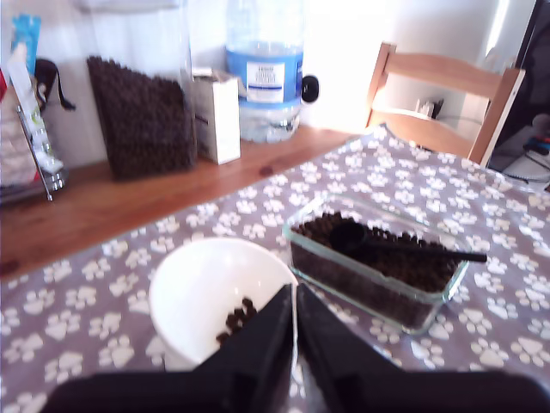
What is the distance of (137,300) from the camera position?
0.409 metres

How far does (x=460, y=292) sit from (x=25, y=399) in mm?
430

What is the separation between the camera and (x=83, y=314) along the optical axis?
1.286ft

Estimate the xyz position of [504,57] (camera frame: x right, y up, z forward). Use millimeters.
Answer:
(918, 631, 1599)

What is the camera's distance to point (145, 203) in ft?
1.909

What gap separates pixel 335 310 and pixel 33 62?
0.472 metres

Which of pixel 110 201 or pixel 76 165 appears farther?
pixel 76 165

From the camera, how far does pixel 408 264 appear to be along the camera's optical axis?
1.364 ft

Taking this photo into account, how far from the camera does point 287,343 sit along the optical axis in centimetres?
10.8

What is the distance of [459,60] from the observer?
0.789m

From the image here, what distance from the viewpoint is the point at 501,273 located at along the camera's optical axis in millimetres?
468

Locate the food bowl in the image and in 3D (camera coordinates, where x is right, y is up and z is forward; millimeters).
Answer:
(219, 305), at (-55, -85, 351)

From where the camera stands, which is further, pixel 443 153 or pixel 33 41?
pixel 443 153

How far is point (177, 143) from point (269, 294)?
375mm

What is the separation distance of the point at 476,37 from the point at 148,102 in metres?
1.329

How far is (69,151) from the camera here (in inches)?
25.86

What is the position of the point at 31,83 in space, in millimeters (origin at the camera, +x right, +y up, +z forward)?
(-316, 162, 493)

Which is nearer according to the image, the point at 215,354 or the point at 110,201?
the point at 215,354
